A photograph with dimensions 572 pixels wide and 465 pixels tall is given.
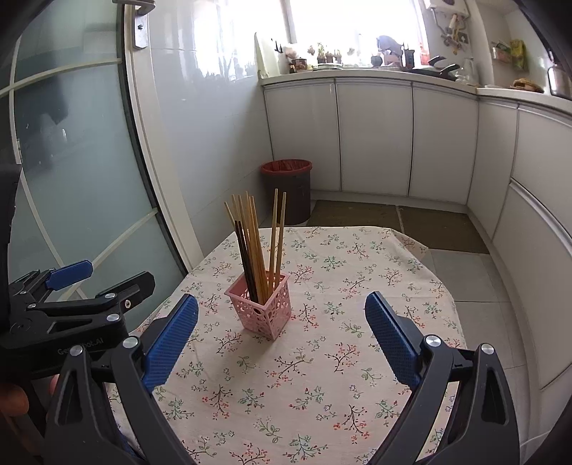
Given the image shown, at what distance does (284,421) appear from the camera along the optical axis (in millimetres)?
229

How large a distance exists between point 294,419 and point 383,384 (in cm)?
13.9

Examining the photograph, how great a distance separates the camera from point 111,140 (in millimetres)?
304

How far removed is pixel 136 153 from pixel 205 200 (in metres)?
0.40

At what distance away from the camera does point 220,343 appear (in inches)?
13.95

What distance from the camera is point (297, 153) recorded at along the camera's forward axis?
1194 millimetres

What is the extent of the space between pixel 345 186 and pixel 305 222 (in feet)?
1.07

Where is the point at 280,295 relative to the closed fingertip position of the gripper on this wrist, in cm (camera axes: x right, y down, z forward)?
(-0.3, 5.5, 20.5)

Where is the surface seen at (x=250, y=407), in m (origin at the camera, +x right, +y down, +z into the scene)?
(-0.046, 0.252, 0.251)

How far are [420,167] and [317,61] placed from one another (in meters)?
1.10

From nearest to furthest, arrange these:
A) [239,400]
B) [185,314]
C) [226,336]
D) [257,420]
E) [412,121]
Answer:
[185,314]
[257,420]
[239,400]
[226,336]
[412,121]

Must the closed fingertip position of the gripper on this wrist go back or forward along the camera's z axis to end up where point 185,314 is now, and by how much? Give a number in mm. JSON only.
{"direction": "back", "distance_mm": 33}

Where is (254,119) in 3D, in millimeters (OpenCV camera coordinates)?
(-140, -599, 1004)

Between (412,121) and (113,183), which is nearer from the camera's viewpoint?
(113,183)

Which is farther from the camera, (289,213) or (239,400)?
(289,213)

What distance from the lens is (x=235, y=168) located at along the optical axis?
0.92m

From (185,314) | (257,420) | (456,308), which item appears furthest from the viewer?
(456,308)

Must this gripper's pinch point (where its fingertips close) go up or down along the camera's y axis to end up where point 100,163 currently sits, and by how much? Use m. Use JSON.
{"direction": "up", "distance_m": 0.175}

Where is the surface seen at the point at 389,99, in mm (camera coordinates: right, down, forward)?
(532, -682, 843)

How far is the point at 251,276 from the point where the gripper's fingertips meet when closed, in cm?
23.4

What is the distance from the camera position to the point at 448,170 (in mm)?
910

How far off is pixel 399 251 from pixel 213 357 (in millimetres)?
464

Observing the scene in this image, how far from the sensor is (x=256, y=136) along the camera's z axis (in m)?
1.05

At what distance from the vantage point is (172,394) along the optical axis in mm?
265

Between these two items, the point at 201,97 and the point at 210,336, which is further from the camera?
the point at 201,97

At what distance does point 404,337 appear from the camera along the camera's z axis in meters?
0.07

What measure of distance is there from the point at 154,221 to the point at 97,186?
171mm
